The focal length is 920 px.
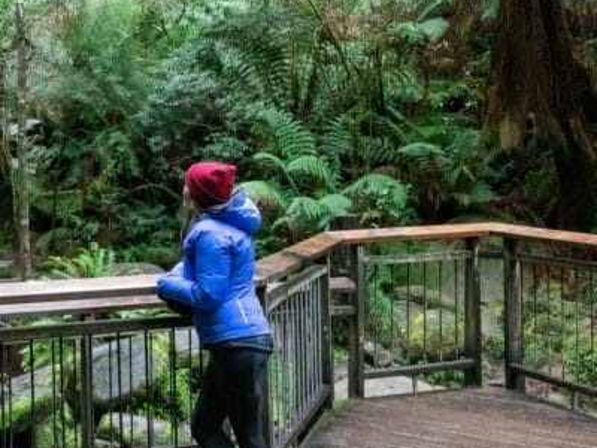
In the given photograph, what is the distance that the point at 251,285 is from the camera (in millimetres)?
3842

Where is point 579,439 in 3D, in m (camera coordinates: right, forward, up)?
(1.55, 5.47, -1.19)

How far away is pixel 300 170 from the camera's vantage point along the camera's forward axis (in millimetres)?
10169

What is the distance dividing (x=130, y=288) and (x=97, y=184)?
825 cm

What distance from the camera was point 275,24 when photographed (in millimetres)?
11081

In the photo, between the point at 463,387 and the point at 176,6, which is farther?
the point at 176,6

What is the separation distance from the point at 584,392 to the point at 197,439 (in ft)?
9.76

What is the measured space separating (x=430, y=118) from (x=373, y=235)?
20.1 feet

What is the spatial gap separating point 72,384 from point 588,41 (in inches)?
268

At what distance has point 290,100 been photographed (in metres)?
11.4

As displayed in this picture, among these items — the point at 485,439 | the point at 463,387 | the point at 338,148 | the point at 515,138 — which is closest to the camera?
the point at 485,439

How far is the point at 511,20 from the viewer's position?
842 cm

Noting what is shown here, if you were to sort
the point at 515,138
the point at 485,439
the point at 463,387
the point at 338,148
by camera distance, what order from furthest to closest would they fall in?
the point at 338,148 > the point at 515,138 > the point at 463,387 > the point at 485,439

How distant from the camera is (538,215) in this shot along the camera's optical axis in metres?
11.2

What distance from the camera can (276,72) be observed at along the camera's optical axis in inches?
444

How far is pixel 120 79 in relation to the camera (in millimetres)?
11610

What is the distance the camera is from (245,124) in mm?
11590

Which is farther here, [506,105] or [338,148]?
[338,148]

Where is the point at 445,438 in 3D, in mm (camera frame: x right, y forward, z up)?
(816, 5474, -1204)

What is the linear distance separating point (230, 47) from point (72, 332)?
25.6 feet

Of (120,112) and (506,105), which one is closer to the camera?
(506,105)

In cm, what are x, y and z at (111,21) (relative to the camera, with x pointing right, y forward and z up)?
(-239, 1135, 258)

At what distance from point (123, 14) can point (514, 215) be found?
5379mm
